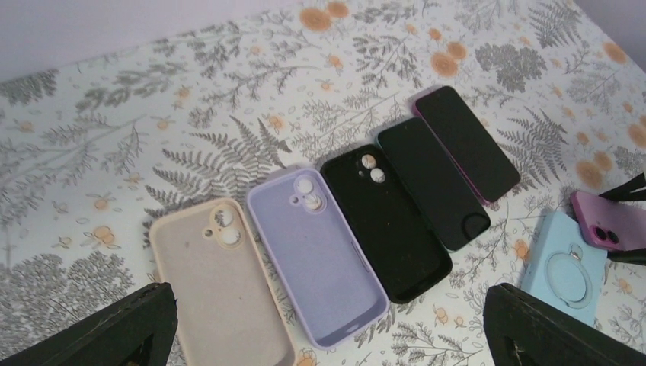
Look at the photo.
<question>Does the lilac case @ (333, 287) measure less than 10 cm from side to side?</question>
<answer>Yes.</answer>
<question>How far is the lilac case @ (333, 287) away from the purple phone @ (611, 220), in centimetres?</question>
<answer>35.6 cm.</answer>
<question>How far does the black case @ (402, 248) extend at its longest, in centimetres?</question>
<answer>15.3 cm.</answer>
